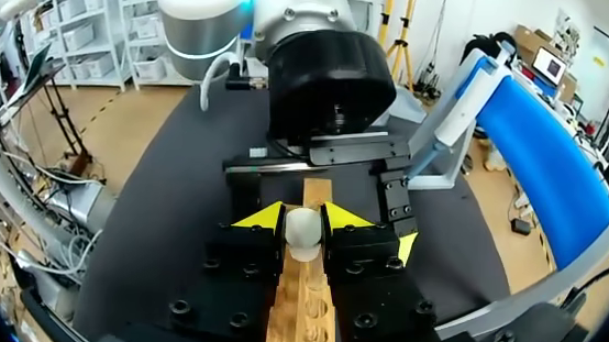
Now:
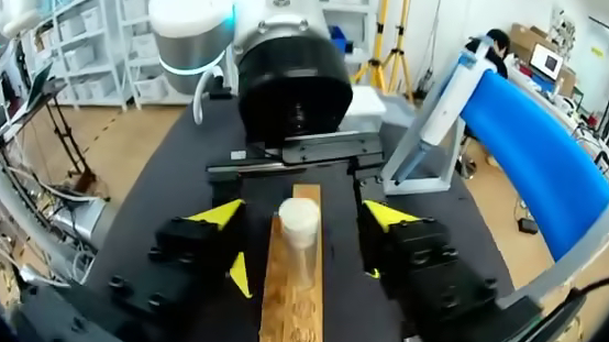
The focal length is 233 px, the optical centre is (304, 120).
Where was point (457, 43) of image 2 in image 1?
[461, 39]
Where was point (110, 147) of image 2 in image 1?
[107, 128]
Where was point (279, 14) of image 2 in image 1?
[307, 2]
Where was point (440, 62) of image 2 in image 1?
[443, 56]
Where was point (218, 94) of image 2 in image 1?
[234, 83]
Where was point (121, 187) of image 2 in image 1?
[118, 169]
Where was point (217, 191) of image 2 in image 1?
[235, 190]
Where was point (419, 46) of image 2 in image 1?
[422, 39]
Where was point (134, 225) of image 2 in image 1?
[135, 216]
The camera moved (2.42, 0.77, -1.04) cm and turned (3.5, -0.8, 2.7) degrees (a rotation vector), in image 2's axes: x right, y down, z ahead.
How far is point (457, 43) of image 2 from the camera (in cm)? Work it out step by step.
In image 1: (461, 39)
Lens distortion: too large to triangulate
Depth ≈ 217.7 cm
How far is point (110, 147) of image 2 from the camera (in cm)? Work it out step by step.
In image 1: (107, 128)
Lens distortion: too large to triangulate
Depth ≈ 152.9 cm
